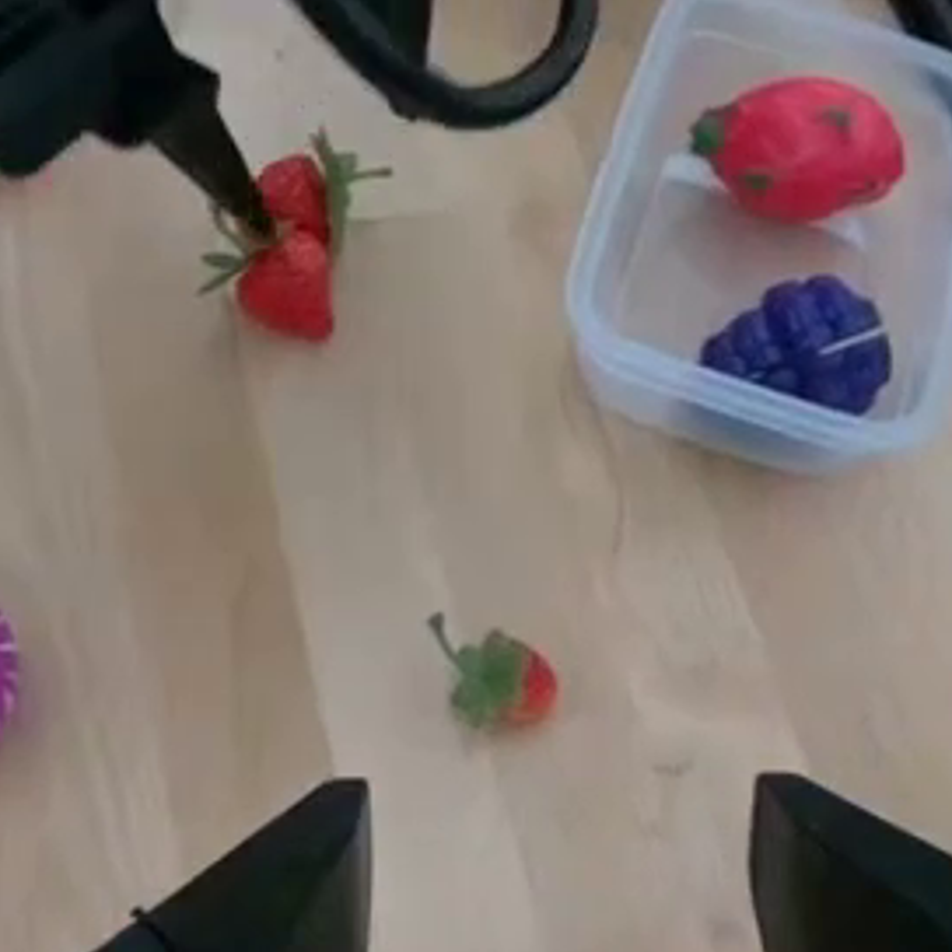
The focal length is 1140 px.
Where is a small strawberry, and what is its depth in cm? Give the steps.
Position in the image: (498, 677)
Edge pixels: (456, 676), (541, 655)
Span in pixels = sqrt((541 - 456)^2 + (676 - 655)^2) = 88 px
True span: about 2.6 cm
Depth = focal length * true span / span in pixels = 1140 * 2.6 / 88 = 33.7 cm
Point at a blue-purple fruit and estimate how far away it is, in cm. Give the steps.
Position in the image: (796, 337)
Edge pixels: (742, 313), (892, 363)
Span in pixels = sqrt((892 - 742)^2 + (363 - 313)^2) = 158 px
True span: about 4.9 cm
Depth = focal length * true span / span in pixels = 1140 * 4.9 / 158 = 35.4 cm
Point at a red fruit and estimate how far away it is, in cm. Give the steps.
Position in the image: (803, 148)
Edge pixels: (712, 150), (904, 150)
Span in pixels = 904 - 712 = 192 px
True span: about 6.6 cm
Depth = focal length * true span / span in pixels = 1140 * 6.6 / 192 = 39.2 cm
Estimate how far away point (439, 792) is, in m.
0.329
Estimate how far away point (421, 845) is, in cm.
32.3
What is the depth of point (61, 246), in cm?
38.4
